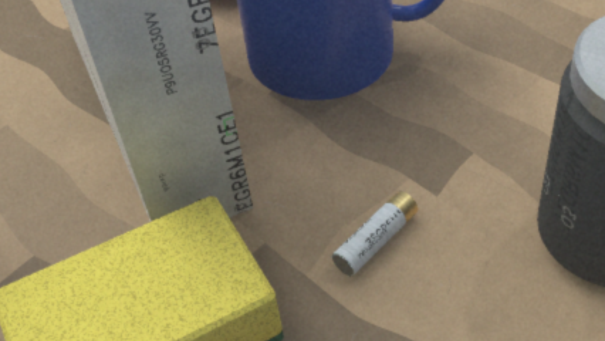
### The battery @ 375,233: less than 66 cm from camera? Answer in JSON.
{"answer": true}

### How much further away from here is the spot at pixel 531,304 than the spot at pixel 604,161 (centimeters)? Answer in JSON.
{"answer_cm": 5.7}

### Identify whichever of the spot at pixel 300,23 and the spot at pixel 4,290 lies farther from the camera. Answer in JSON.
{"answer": "spot at pixel 300,23"}

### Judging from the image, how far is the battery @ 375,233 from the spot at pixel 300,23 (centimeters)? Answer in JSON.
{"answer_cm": 12.4}

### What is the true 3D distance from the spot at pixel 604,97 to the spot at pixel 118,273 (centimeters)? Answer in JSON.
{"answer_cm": 21.6}

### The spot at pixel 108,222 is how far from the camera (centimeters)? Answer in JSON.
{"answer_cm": 44.0}

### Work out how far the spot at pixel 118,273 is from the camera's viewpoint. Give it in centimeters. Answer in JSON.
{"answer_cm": 37.1}

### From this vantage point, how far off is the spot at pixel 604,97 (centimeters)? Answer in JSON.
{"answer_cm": 30.9}

